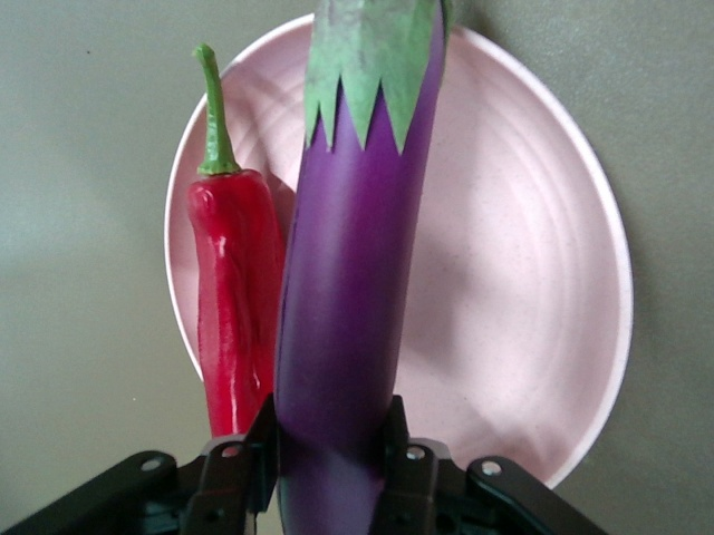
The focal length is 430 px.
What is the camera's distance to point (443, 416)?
175 mm

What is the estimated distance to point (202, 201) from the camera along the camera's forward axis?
6.58 inches

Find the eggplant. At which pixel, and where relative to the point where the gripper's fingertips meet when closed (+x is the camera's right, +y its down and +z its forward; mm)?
(345, 301), offset (6, -54, -45)

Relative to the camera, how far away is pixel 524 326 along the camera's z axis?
15.3cm

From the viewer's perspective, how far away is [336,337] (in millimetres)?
122

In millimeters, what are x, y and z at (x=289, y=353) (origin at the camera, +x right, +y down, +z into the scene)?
(-21, 25, 130)

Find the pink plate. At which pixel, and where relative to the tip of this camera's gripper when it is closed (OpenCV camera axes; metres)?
(534, 336), offset (0.072, -0.040, -0.013)

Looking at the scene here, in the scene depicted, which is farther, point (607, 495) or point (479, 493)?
point (607, 495)

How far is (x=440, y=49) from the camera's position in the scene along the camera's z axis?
112 millimetres

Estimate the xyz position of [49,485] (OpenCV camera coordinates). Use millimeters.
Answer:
(-308, 211, 425)

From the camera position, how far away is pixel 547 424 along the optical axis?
14.6 cm

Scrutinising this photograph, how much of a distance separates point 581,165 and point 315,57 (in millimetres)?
78

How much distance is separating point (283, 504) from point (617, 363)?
11.3 centimetres

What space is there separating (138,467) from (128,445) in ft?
0.88

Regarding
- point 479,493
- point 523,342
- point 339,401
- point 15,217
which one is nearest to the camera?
point 479,493

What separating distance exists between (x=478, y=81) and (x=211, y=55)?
0.10 m

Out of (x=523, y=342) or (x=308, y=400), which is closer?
(x=308, y=400)

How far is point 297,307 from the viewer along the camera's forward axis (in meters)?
0.13

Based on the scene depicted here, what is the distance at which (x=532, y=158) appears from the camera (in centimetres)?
13.5
